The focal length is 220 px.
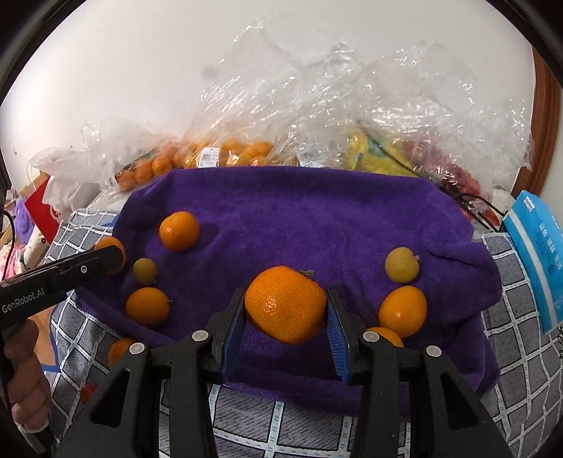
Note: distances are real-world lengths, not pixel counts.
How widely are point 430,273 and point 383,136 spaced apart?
6.73 inches

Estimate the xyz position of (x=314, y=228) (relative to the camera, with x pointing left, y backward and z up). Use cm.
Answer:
(-2.7, -20.5, 1.1)

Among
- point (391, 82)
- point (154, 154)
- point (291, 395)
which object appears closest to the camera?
point (291, 395)

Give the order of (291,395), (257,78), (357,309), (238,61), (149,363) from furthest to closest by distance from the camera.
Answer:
1. (257,78)
2. (238,61)
3. (357,309)
4. (291,395)
5. (149,363)

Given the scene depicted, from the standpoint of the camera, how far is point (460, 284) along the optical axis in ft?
0.370

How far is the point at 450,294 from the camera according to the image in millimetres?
117

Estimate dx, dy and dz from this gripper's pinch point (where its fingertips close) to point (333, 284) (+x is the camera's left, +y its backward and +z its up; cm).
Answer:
(-3.5, -3.1, 0.3)

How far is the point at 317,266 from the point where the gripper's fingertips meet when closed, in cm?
5.4

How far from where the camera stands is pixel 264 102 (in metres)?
0.271

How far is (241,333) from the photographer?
3.73 inches

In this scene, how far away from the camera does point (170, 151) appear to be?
0.344 metres

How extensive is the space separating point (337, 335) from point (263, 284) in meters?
0.044

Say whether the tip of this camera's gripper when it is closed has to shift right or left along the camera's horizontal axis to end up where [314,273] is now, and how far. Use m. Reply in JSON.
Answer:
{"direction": "right", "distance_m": 0.021}

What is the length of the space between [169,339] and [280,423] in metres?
0.084

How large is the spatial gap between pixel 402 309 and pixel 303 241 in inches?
4.18

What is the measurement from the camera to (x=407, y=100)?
0.174 metres

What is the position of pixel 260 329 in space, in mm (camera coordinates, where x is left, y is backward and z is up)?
(13, -99, -43)

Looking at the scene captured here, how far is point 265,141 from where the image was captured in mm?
297

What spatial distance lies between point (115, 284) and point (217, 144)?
0.795 feet

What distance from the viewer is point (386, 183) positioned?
0.679 feet

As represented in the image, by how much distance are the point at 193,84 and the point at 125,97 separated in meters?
0.199

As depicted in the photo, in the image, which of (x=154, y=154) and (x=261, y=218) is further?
(x=154, y=154)

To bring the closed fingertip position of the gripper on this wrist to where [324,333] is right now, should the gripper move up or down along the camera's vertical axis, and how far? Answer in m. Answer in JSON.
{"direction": "down", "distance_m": 0.026}

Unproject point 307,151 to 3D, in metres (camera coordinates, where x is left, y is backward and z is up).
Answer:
(-0.027, -0.254, 0.111)

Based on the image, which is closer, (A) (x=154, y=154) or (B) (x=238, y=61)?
(B) (x=238, y=61)

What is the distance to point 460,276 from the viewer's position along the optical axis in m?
0.116

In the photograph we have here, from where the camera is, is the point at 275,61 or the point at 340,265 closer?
the point at 340,265
